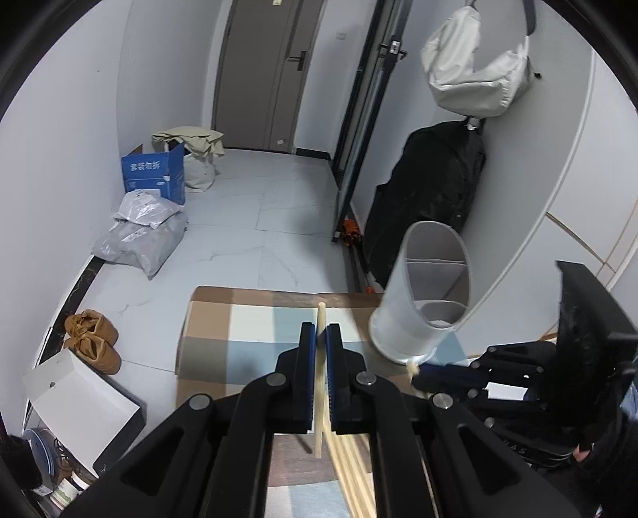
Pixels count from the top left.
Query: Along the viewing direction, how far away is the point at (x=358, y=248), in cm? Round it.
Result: 110
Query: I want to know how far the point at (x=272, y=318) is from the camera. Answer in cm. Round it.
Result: 32
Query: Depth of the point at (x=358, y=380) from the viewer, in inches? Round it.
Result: 3
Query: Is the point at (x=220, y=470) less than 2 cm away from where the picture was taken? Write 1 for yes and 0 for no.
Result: 0
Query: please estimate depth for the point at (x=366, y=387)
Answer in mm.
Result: 72
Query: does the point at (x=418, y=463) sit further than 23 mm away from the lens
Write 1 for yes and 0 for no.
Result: 1
